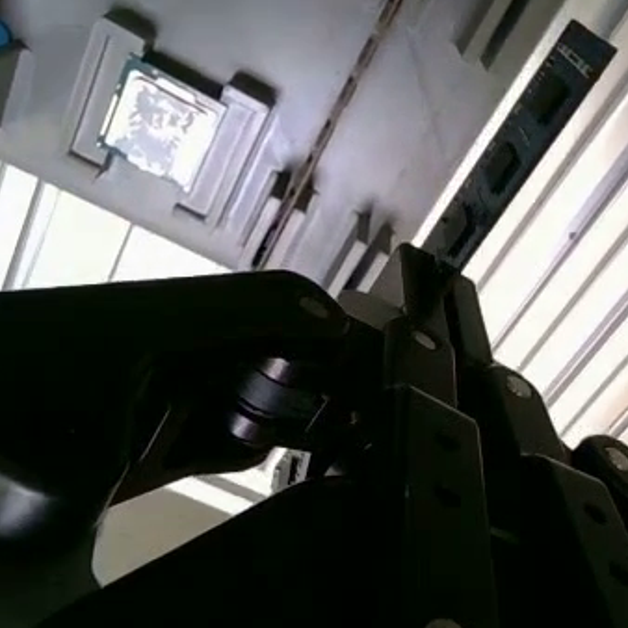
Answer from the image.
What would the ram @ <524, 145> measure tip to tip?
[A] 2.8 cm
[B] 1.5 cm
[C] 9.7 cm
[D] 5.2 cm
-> D
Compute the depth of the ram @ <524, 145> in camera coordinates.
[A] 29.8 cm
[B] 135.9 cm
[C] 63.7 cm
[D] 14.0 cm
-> D
